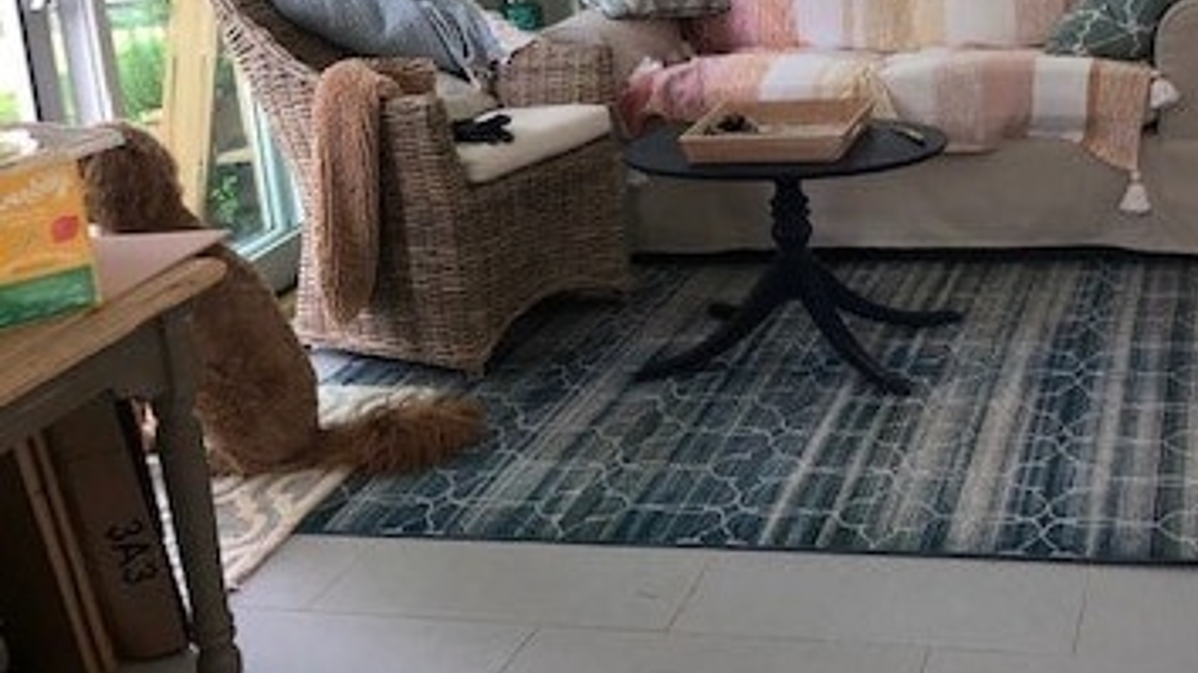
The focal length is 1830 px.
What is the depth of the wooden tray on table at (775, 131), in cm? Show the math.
Opposite edges: (680, 136), (864, 130)
Actual size ≈ 37.0 cm
Size in pixels = √((864 − 680)² + (136 − 130)²) = 184 px
Distance = focal length × actual size ÷ size in pixels = 1830 × 37.0 ÷ 184 = 368.0 cm
